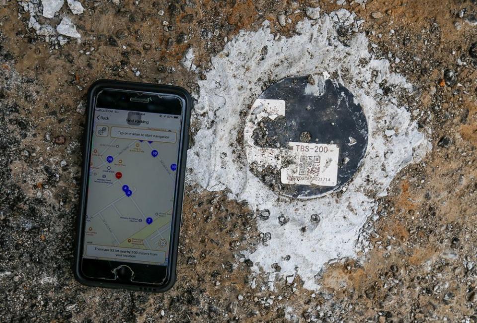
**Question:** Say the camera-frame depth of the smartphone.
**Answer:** I'd say 37.3 cm.

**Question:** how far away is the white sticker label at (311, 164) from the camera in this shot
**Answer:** Approximately 38.5 cm.

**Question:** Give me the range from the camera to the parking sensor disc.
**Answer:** The parking sensor disc sits about 38.3 cm away.

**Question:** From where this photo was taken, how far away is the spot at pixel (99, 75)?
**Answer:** Approximately 37.9 cm.

